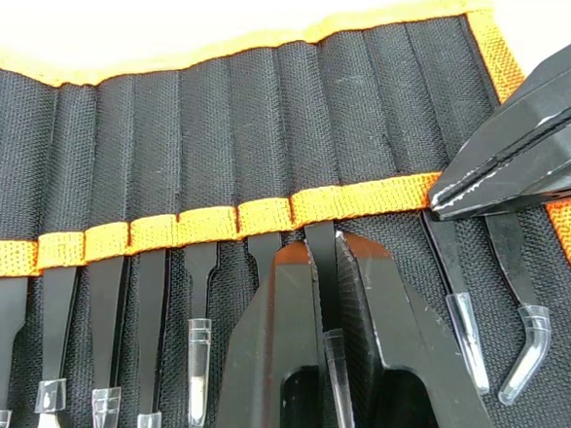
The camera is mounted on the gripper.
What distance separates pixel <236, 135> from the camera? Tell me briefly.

Depth: 12.0 cm.

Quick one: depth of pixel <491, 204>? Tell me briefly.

9.4 cm, roughly.

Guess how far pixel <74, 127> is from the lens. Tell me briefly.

Estimated at 12.5 cm.

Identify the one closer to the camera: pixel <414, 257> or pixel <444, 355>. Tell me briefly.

Going with pixel <444, 355>.

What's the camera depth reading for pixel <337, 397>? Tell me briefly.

Approximately 8.7 cm.

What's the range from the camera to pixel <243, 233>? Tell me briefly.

I'd estimate 10.5 cm.

